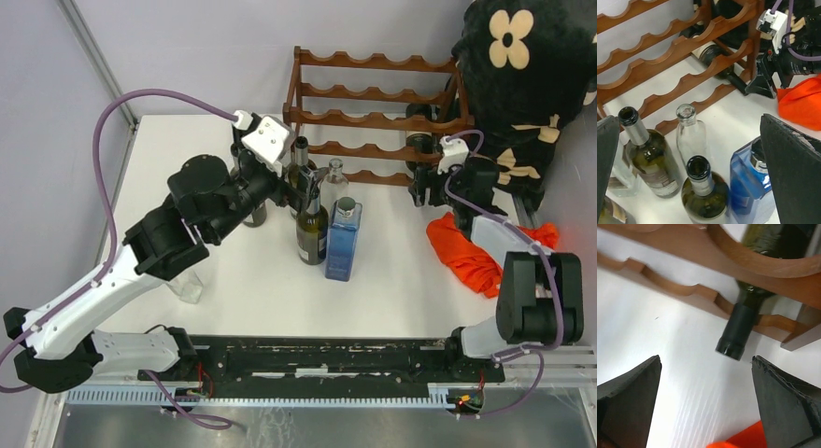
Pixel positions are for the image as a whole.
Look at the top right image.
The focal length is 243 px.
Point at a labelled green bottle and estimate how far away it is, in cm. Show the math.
Position in the image: (646, 151)
Opposite edges: (626, 162), (667, 142)
Span in pixels = √((667 - 626)² + (162 - 142)²) = 46 px
Actual span ≈ 7.5 cm
Depth = focal length × actual span / span in pixels = 243 × 7.5 / 46 = 39.6 cm
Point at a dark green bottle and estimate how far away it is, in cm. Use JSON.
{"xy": [700, 190], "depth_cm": 30.8}
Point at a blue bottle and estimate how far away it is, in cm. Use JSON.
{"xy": [747, 184], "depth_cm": 29.6}
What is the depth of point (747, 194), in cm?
30.8
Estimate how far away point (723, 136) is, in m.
0.622
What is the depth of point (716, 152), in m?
0.596
